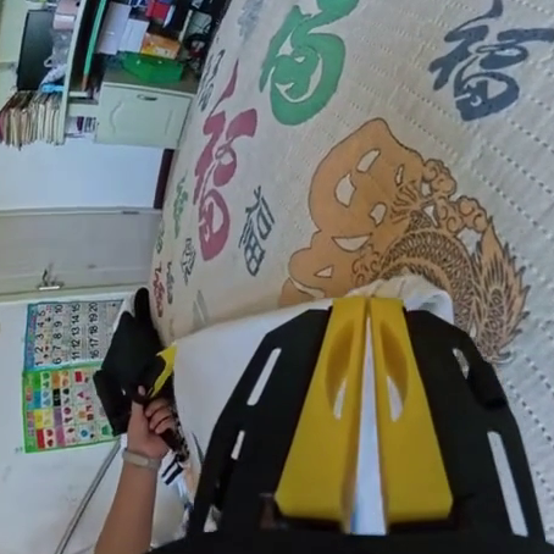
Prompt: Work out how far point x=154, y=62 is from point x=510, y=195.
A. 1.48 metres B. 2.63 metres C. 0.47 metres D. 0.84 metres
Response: B.

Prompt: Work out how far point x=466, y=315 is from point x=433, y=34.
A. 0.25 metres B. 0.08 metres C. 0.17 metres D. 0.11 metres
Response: C.

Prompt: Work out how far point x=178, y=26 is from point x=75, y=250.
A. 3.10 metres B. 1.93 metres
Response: B.

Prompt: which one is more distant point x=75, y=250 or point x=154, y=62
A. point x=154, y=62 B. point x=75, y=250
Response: B.

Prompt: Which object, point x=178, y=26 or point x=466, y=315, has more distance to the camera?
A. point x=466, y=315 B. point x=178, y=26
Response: B.

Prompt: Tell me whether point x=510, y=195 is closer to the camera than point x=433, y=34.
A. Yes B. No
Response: A.

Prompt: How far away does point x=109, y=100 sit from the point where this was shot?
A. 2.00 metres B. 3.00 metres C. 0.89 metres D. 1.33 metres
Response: A.

